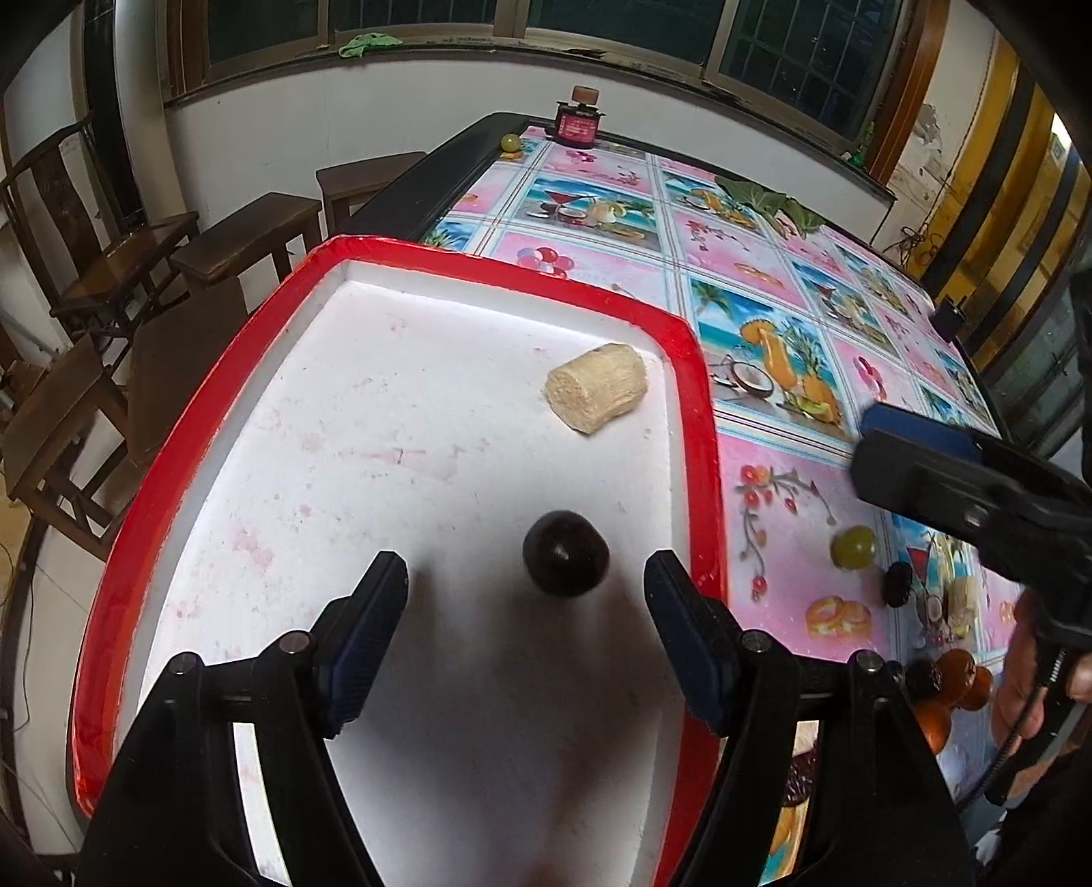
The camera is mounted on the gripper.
Q1. Tell me if the dark round fruit at (566, 559) is wider than 50 mm.
A1. no

Q2. Judging from the image, how far is the dark round fruit at (566, 559) from the red-edged white tray at (525, 740)?
A2. about 64 mm

